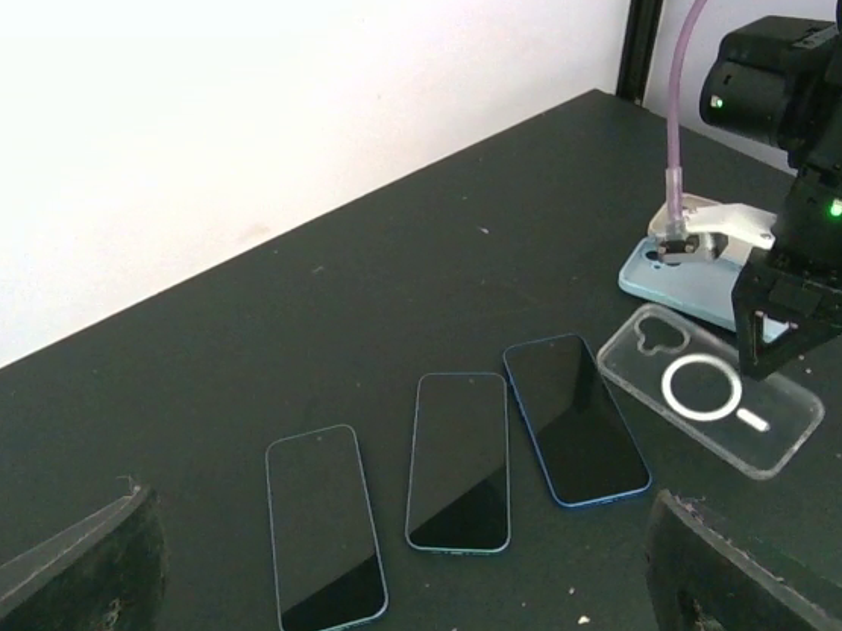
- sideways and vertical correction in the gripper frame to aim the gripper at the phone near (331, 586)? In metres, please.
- It's 0.050 m left and 0.252 m down in the gripper's frame.
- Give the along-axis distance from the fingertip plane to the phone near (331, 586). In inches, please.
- The phone near (331, 586) is 8.1 in ahead.
